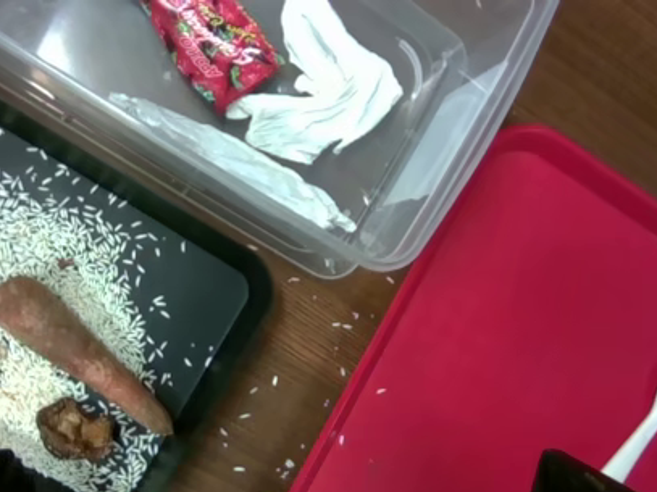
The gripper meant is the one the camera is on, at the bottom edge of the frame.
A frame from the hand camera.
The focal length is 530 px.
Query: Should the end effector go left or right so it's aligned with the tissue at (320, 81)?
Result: Right
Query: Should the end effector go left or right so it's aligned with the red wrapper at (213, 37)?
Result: Left
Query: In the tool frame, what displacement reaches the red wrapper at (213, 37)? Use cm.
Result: 4.1 cm left, 7.2 cm up and 27.4 cm forward
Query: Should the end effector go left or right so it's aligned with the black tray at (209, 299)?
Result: Left
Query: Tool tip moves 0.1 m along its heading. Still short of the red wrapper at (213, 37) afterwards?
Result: Yes
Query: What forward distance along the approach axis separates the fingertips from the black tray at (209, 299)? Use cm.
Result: 22.0 cm
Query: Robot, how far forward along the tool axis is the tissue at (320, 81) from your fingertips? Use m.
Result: 0.278 m
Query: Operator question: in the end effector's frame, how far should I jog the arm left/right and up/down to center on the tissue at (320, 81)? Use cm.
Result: 2.4 cm right and 4.7 cm up
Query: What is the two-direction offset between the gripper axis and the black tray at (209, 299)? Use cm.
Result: 4.5 cm left and 7.5 cm down
